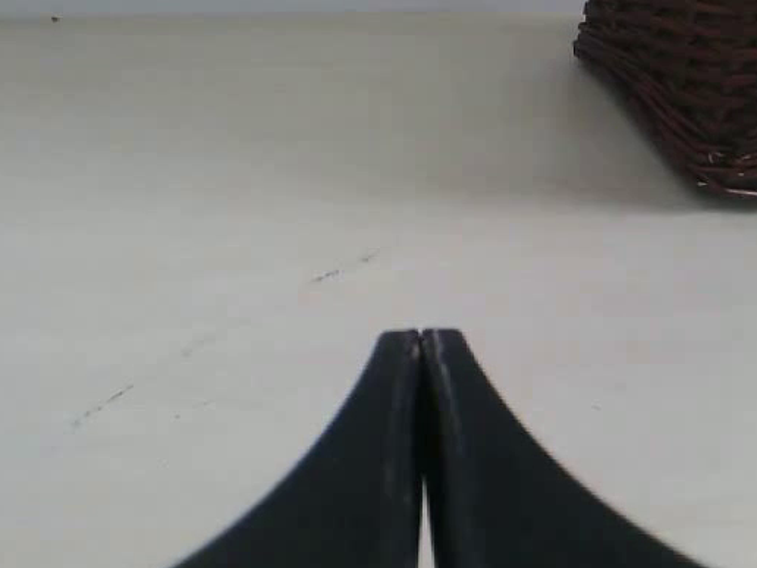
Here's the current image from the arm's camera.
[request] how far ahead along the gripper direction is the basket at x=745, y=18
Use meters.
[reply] about 0.296 m
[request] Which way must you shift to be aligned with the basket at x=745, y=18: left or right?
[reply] right
